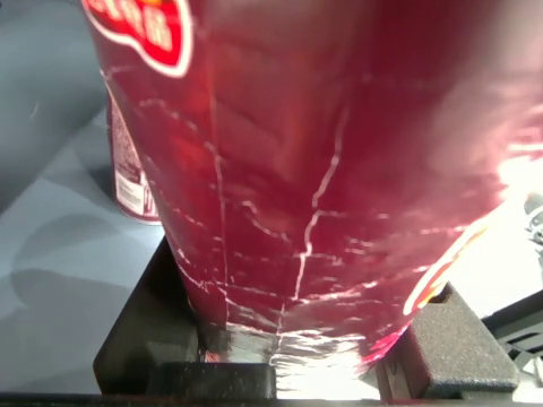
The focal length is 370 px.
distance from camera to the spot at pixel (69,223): 11 inches
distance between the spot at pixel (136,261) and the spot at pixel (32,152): 6 inches
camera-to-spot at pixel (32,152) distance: 12 inches
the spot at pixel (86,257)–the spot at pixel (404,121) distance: 11 inches
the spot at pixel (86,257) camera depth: 11 inches
